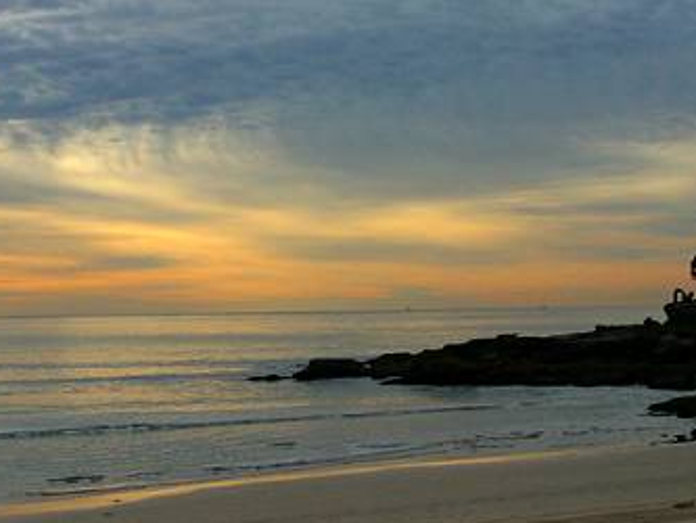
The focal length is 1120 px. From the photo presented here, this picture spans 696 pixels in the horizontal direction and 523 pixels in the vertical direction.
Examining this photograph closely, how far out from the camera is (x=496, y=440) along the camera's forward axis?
32.2 metres

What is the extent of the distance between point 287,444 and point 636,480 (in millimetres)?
14448

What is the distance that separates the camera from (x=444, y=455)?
28.5 m

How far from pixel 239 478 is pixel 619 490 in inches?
362

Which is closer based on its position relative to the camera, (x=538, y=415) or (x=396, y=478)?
(x=396, y=478)

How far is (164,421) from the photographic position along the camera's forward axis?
1659 inches

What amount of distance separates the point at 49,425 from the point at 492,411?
16876mm

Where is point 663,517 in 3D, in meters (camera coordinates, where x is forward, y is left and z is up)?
(15.02, -4.18, -3.40)

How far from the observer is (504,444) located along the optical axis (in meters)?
30.7

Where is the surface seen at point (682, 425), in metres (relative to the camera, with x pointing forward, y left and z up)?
(34.01, -10.03, -4.93)

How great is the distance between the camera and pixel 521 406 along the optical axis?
45.1 m

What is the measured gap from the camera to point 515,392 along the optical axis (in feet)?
177

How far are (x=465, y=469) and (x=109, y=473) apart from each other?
29.4 feet

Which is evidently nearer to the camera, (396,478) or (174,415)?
(396,478)

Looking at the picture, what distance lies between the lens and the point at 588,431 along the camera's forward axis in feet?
110

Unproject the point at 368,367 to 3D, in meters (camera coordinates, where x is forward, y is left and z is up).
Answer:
(72.70, -1.34, -6.86)

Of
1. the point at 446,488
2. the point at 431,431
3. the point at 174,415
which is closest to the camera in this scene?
the point at 446,488

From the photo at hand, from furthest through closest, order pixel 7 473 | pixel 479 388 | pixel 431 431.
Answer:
1. pixel 479 388
2. pixel 431 431
3. pixel 7 473

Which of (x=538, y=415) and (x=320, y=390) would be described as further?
(x=320, y=390)

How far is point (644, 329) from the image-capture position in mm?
77520

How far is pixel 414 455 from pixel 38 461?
10.0 metres

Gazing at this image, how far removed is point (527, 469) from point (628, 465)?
196cm

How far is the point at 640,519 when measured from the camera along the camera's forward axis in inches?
586
